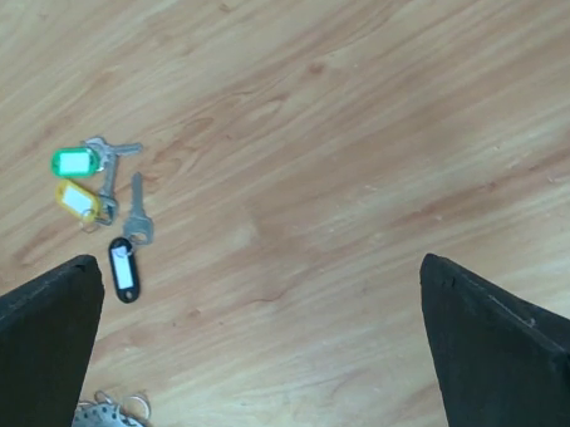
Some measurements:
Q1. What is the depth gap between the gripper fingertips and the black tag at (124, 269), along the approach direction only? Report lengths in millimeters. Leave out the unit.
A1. 130

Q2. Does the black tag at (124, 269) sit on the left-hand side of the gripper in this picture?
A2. yep

